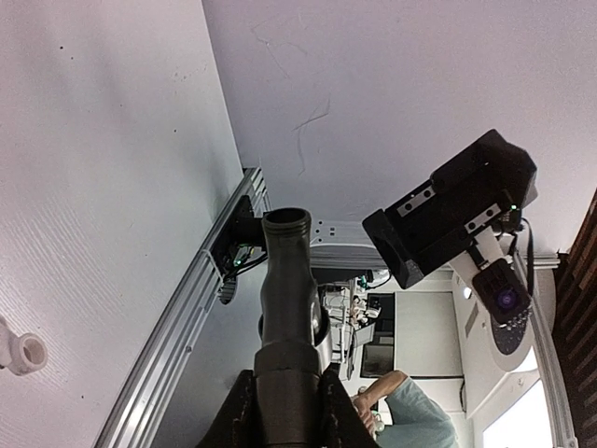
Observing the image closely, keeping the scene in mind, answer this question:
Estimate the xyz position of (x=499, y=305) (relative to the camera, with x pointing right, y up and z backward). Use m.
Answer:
(0.162, -0.067, -0.204)

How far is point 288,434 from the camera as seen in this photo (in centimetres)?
6.4

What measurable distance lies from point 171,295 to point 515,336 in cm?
337.4

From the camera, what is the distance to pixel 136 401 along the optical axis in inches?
14.29

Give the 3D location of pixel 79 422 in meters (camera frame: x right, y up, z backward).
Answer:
(-0.254, -0.245, -0.269)

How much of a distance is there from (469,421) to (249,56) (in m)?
5.46

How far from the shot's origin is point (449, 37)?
50.1 cm

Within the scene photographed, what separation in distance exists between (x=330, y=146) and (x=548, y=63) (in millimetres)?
543

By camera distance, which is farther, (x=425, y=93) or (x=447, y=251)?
(x=425, y=93)

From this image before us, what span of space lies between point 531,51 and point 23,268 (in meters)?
0.88

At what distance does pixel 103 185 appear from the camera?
345 mm

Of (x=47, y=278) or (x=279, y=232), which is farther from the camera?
(x=47, y=278)

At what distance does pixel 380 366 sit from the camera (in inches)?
199.47

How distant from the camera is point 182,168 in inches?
20.37

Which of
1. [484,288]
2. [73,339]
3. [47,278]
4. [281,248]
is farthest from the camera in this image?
[73,339]

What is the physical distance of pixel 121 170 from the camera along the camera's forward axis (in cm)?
37.7

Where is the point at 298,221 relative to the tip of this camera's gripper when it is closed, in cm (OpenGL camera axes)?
(0.3, 5.1, -2.9)

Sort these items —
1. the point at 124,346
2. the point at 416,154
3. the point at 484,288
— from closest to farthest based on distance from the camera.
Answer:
the point at 484,288 → the point at 124,346 → the point at 416,154

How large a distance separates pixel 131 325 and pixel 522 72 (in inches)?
33.25

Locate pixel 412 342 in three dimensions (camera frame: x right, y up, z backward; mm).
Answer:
(2198, -2214, -5136)

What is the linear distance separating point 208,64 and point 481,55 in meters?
0.56

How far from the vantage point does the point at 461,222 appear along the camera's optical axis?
238 millimetres

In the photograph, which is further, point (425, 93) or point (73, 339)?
point (425, 93)

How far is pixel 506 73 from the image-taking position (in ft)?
1.66

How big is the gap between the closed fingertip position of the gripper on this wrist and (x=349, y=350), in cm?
287.9

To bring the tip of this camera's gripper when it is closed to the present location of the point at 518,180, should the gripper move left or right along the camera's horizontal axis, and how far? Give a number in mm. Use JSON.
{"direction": "right", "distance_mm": 165}

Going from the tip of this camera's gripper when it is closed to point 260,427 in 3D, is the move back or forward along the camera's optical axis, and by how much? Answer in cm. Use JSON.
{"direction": "back", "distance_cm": 2.8}
